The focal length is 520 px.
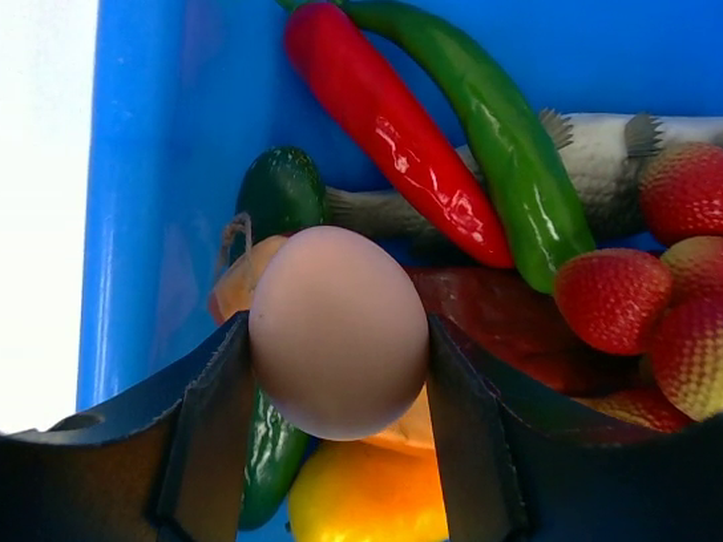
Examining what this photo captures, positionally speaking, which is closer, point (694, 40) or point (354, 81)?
point (354, 81)

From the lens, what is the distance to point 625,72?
25.2 centimetres

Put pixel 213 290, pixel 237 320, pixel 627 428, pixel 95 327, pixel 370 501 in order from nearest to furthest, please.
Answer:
pixel 627 428 → pixel 237 320 → pixel 213 290 → pixel 370 501 → pixel 95 327

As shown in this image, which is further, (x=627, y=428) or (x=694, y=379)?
(x=694, y=379)

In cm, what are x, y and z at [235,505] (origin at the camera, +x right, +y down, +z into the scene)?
(-2.9, 5.3, 11.8)

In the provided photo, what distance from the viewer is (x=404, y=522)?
210 mm

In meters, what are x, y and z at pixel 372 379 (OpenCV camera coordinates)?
(0.003, 0.026, 0.125)

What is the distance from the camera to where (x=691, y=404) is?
0.497ft

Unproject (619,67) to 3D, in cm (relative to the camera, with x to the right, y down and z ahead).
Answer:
(12.5, -9.9, 25.1)

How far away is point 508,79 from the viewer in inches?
7.84

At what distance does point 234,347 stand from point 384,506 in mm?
127

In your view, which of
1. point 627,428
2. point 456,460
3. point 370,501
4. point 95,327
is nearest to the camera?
point 627,428

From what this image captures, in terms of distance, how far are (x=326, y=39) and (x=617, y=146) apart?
125mm

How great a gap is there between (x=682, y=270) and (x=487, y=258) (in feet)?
0.224

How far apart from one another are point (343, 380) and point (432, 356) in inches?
1.01

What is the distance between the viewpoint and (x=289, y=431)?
21.4 cm

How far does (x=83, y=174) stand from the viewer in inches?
9.04

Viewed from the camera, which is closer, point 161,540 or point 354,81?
point 161,540

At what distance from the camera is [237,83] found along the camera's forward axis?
22.9 centimetres

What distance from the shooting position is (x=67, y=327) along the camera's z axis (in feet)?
0.792

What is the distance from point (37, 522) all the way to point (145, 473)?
0.056 feet

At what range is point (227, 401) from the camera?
10.8cm

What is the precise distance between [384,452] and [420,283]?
0.072 m
